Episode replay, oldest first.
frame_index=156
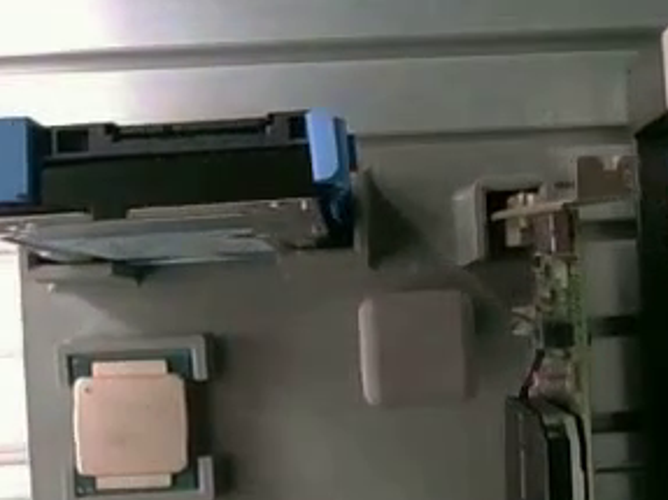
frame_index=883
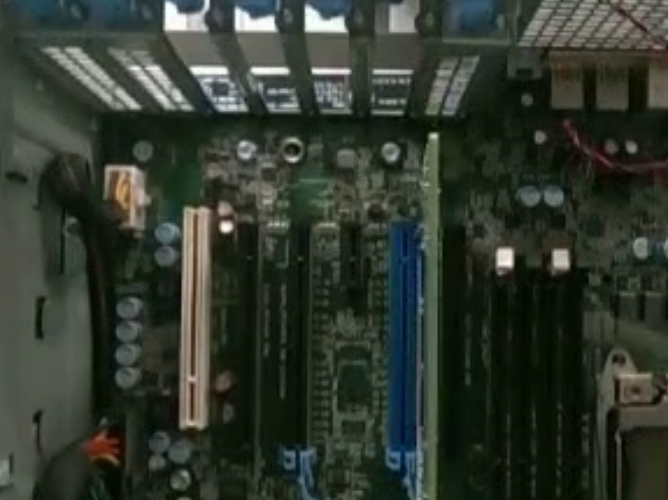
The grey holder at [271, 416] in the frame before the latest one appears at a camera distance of 14.4 in.
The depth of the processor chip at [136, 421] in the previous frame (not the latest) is 13.9 in.
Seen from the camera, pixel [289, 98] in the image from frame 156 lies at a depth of 15.1 in.
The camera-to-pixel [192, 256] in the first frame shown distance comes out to 13.4 in.
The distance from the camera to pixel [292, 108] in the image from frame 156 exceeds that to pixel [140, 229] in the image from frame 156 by 5.2 in.
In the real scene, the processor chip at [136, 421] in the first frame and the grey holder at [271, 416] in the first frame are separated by 2.1 in, point to point.
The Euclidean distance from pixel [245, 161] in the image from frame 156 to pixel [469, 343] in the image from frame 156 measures 2.8 in.
